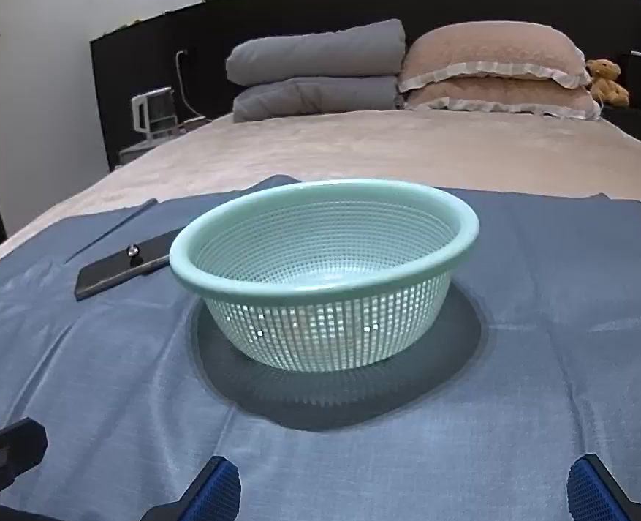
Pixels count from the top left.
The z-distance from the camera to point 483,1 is 153.4 centimetres.
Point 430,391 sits 24.0 centimetres from the camera.
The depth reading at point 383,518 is 18.0 centimetres.
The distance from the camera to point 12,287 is 48.2 centimetres.
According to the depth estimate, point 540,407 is 21.6 centimetres from the camera.
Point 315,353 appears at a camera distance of 24.6 centimetres.
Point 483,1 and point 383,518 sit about 190.1 centimetres from each other.
